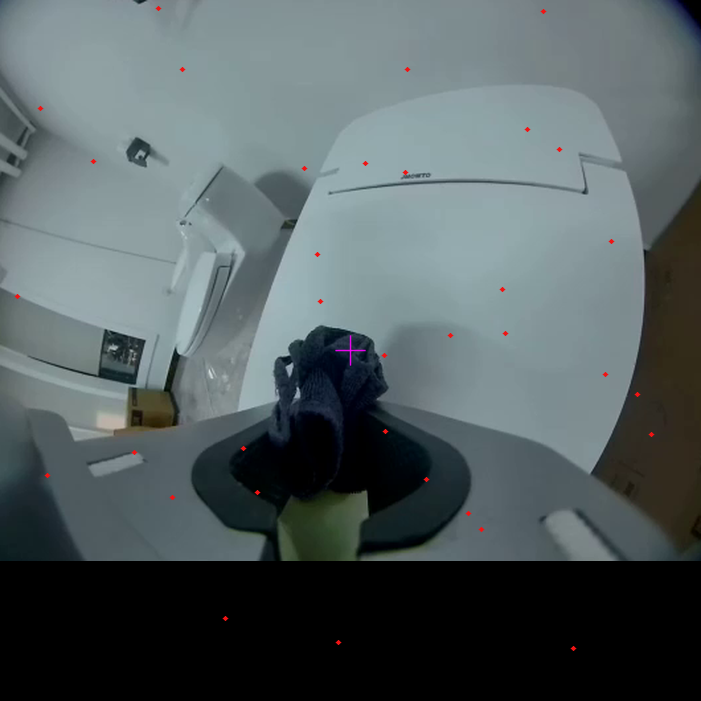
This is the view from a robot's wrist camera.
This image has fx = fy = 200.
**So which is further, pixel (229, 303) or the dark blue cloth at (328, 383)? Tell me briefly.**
The farther one is pixel (229, 303).

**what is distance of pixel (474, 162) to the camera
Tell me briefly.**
Estimated at 17.0cm.

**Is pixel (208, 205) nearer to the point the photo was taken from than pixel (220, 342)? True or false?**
true

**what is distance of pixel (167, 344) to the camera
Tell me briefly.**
About 164.2cm from the camera.

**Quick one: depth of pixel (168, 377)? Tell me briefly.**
159.1cm, roughly.

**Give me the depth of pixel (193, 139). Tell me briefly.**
That's 63.4cm.

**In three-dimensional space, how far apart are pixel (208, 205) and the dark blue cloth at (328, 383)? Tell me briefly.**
It's about 67.7cm.

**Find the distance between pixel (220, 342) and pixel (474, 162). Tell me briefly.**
My estimate is 86.4cm.

